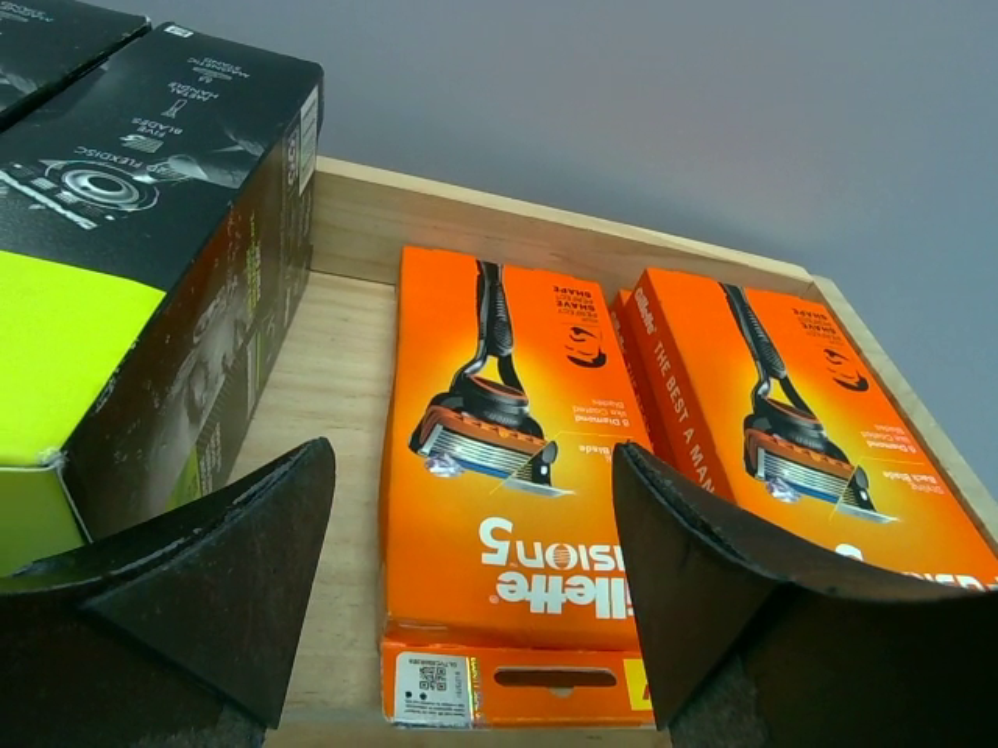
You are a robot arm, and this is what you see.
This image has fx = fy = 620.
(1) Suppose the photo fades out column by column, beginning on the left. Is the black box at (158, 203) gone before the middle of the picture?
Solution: yes
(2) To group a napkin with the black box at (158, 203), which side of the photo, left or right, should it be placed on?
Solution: left
